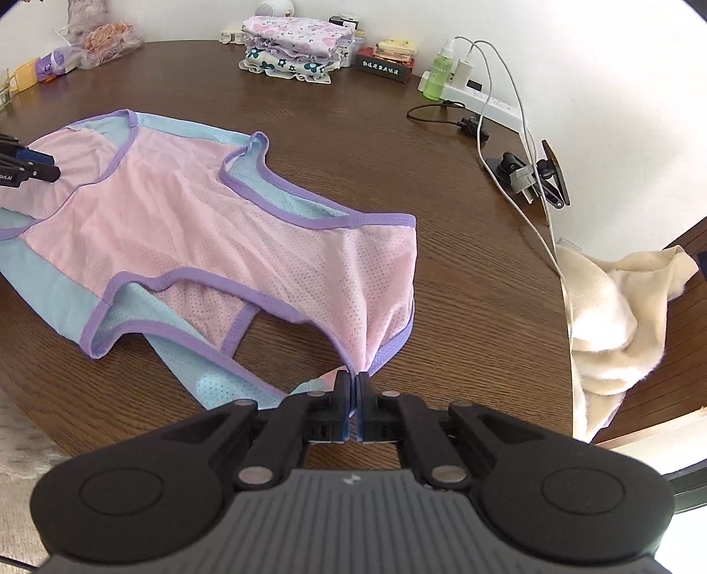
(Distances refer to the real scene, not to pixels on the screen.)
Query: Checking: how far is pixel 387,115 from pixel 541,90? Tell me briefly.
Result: About 0.406 metres, straight-line.
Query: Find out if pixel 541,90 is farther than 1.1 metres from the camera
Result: No
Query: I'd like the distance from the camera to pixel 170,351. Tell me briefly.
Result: Maybe 0.184 metres.
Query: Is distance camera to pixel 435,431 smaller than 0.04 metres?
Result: No
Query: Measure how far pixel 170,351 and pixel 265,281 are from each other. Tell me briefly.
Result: Roughly 0.082 metres in a straight line.
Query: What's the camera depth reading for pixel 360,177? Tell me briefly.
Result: Close to 0.323 metres.
